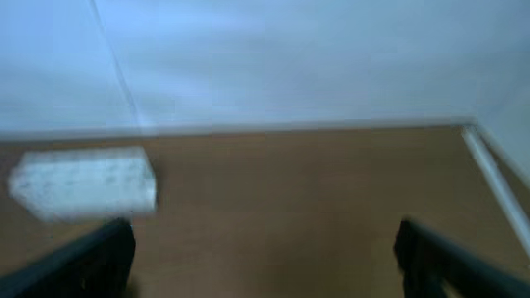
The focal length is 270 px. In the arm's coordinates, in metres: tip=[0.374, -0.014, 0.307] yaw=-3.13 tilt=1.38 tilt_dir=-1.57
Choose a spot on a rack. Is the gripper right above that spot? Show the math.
Rack: at (84, 182)
Going straight down, the gripper lands: below the picture
Error right in the picture ≈ -0.271 m
Error up in the picture ≈ 0.182 m
Picture right, in the arm's axes = (cos(yaw), sin(yaw)) = (cos(-3.13), sin(-3.13)) = (-1.000, -0.012)
Picture up, in the arm's axes = (-sin(yaw), cos(yaw)) = (0.012, -1.000)
Move = error right × picture right + error up × picture up = -0.271 × (-1.000, -0.012) + 0.182 × (0.012, -1.000) = (0.273, -0.179) m
Target = tip + move = (0.374, -0.014) + (0.273, -0.179) = (0.647, -0.193) m
Length of the move = √(0.273² + (-0.179)²) = 0.326 m
Lined up (within 0.02 m)? 0.326 ≥ 0.02, so no
